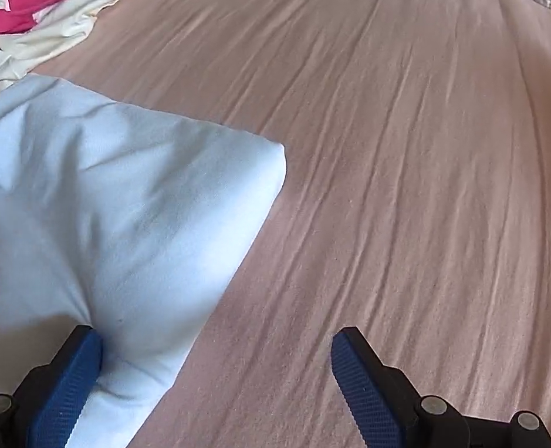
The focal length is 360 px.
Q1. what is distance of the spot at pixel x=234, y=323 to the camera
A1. 5.8 inches.

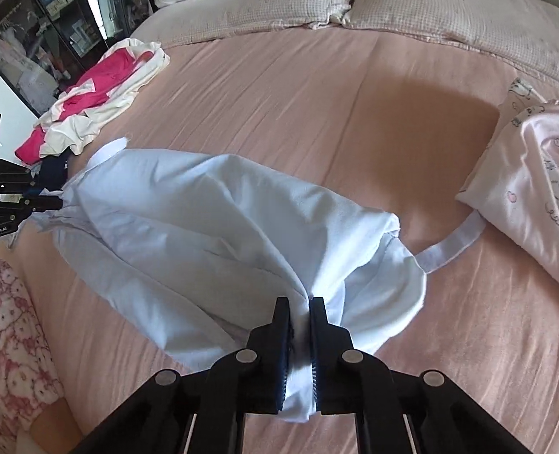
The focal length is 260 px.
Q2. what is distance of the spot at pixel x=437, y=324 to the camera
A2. 5.3 inches.

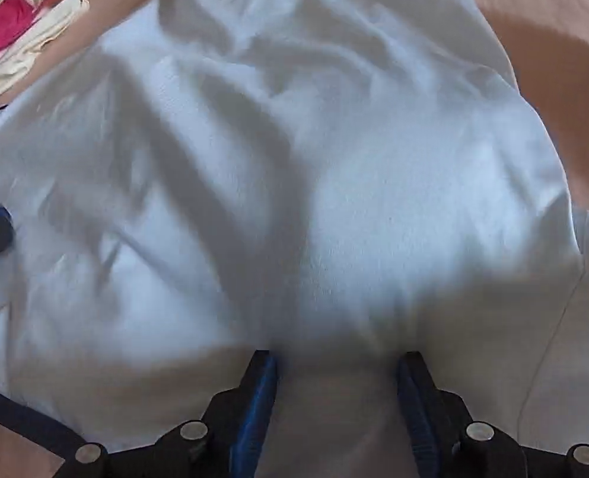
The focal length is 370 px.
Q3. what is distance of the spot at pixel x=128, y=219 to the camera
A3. 5.2 inches.

